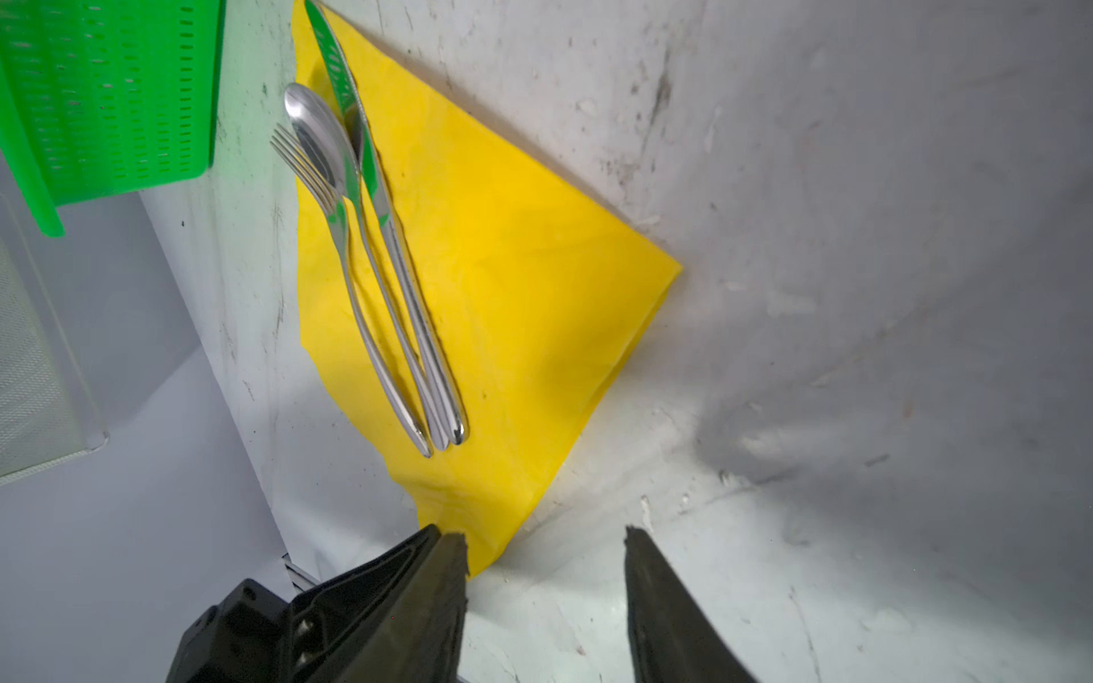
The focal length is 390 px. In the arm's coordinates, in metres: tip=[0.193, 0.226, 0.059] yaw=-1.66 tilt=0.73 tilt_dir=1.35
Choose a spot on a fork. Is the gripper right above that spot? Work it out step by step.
Fork: pixel (282, 140)
Going straight down, the gripper lands at: (622, 457)
Gap right in the image ≈ -0.211 m
Gap up in the image ≈ 0.095 m
Image right, in the arm's axes = (cos(yaw), sin(yaw)) = (cos(-1.66), sin(-1.66)) = (-0.089, -0.996)
Image up, in the arm's axes = (-sin(yaw), cos(yaw)) = (0.996, -0.089)
Move = gap right × image right + gap up × image up = -0.211 × (-0.089, -0.996) + 0.095 × (0.996, -0.089) = (0.113, 0.202) m
New position = tip + move = (0.193, 0.226) + (0.113, 0.202) = (0.306, 0.428) m
Length of the move = √(0.113² + 0.202²) = 0.231 m
Lined up (within 0.02 m)? 0.231 ≥ 0.02, so no
